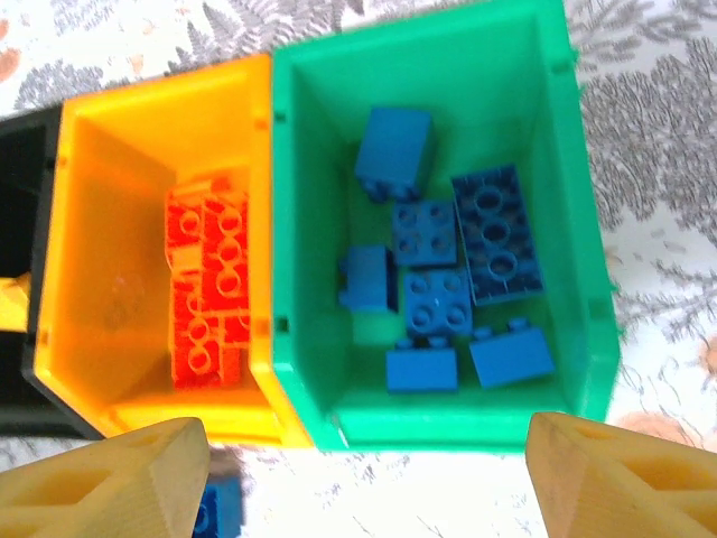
Q1. What is the distance between the camera and the spot at (434, 308) in centimeters?
A1. 21.0 centimeters

Q2. Tell me if the spot at (72, 465) is farther away than the spot at (212, 363).
A2. no

Q3. If I'm looking through this camera, how far away is the spot at (192, 113) in centimeters?
A3. 22.2 centimeters

Q4. Length of the straight line joining the spot at (192, 113) and the spot at (310, 351) in centimeters?
A4. 13.7 centimeters

Q5. What's the depth of the spot at (310, 351) in this frame in centimeters?
A5. 17.9 centimeters

Q6. What distance separates the spot at (502, 254) from the spot at (434, 308) in centimeters?
A6. 4.1 centimeters

